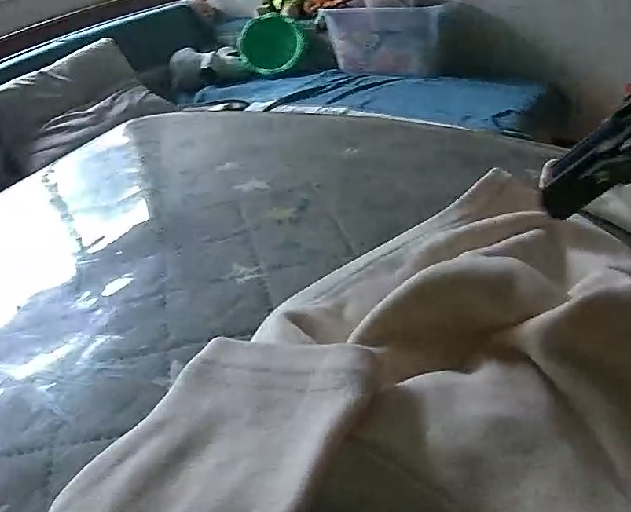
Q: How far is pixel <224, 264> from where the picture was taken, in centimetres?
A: 32.0 cm.
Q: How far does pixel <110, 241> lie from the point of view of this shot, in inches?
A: 14.6 in.
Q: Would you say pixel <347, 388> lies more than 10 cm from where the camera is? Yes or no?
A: Yes.
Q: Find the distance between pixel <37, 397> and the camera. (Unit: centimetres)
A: 23.4 cm.
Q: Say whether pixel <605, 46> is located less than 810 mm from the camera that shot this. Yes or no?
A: No.
